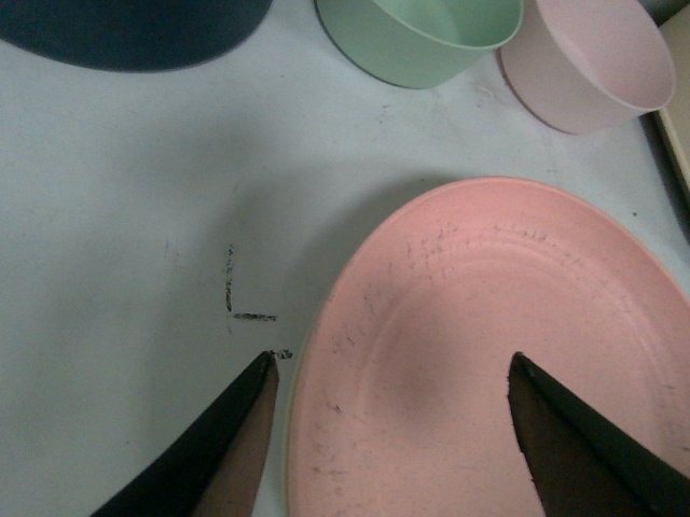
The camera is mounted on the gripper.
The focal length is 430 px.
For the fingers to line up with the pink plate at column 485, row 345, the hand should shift five centimetres to the right.
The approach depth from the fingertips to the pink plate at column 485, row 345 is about seven centimetres.
